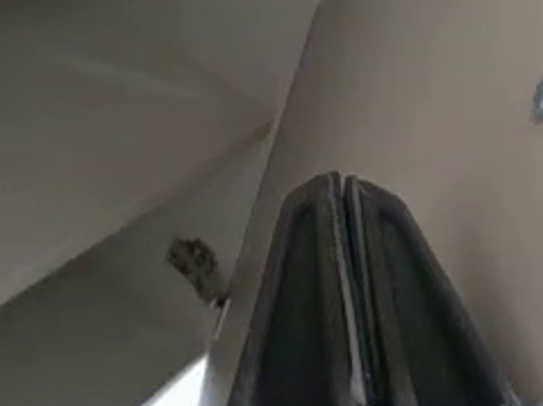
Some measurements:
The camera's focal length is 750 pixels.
Estimate depth: the point at (269, 110). I need it in centimeters.
=> 52.5 centimeters
Give me the depth of the point at (191, 314). I need it in centimeters.
=> 65.5 centimeters
the depth at the point at (198, 336) in centimeters?
=> 66.5 centimeters
Report the point-to-point distance between the point at (187, 125) and the point at (269, 110). I need it in centimeters.
=> 6.9 centimeters
Which is further off, the point at (189, 227) or the point at (187, 125)?
=> the point at (189, 227)
What's the z-distance of the point at (305, 17) from the camera in centimeters?
=> 47.6 centimeters
Measure the point at (189, 330) to the point at (305, 17), straight line. I need it in centimeters.
=> 31.8 centimeters
